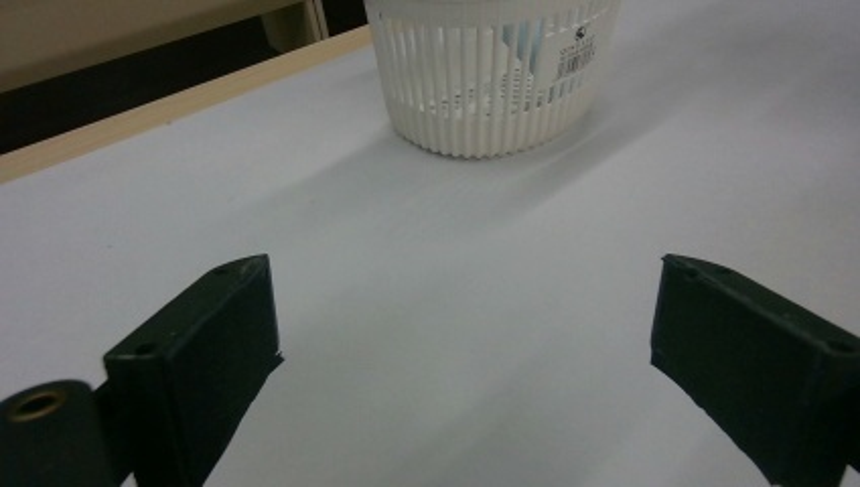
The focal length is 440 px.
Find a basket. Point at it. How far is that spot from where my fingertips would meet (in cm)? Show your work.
Where the fingertips would meet: at (470, 268), depth ~ 11.2 cm
Basket: at (491, 78), depth ~ 24.4 cm
Ahead = object depth - fingertip depth = 24.4 - 11.2 = 13.2 cm
Right of the fingertips ~ 2.5 cm
Down from the fingertips ~ -9.8 cm
Total distance = sqrt(ahead**2 + right**2 + down**2) = sqrt(13.2**2 + 2.5**2 + (-9.8)**2) = 16.6 cm
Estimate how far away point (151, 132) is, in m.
0.33
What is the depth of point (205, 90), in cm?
37.6
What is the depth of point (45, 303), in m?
0.22
